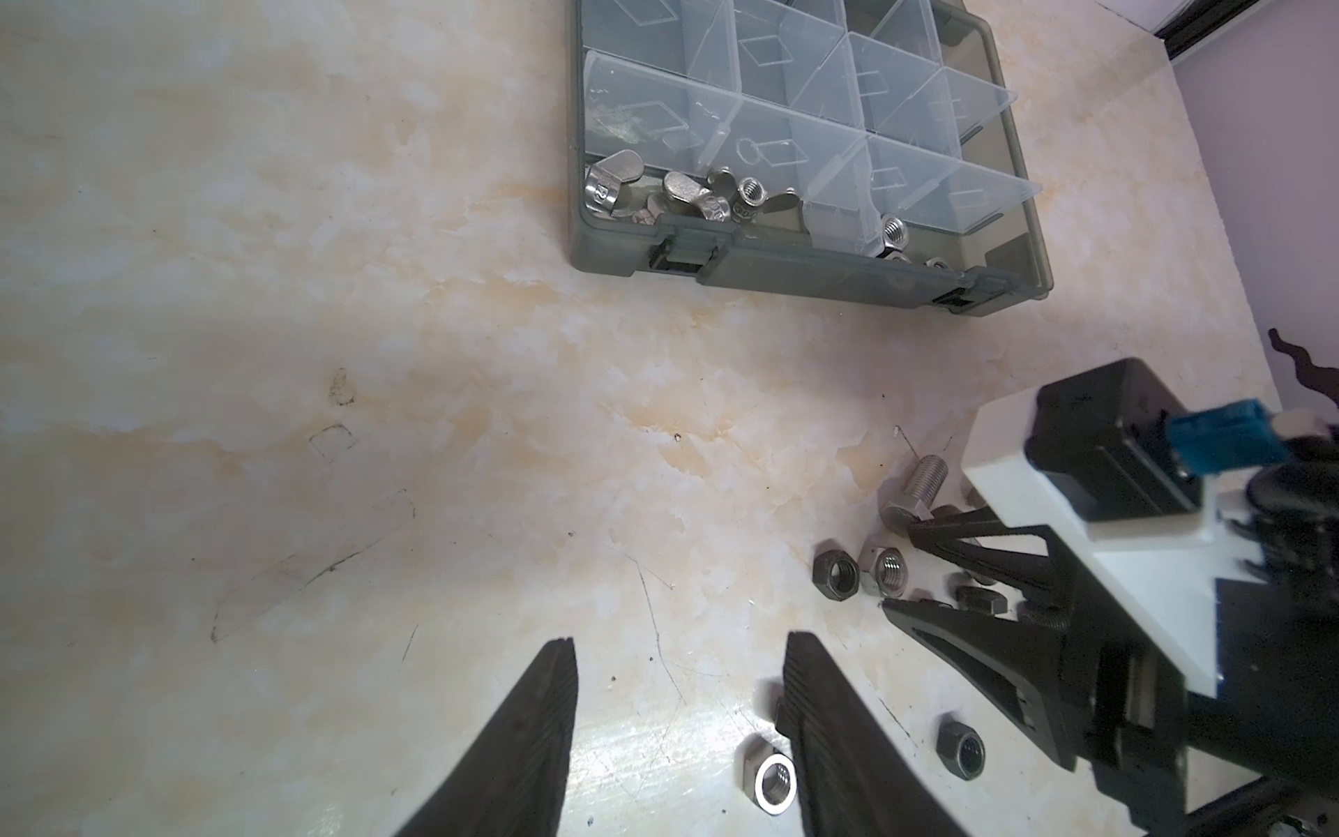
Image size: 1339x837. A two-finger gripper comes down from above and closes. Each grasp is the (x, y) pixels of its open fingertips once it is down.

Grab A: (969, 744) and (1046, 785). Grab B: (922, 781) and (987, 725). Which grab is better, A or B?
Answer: B

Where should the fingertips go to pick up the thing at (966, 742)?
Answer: [[940, 689], [971, 804]]

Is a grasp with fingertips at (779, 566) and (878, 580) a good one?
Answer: No

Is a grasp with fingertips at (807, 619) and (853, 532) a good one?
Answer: Yes

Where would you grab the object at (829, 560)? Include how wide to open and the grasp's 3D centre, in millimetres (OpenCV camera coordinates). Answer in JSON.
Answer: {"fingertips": [[829, 623], [832, 527]], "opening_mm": 45, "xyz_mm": [81, 86, 245]}

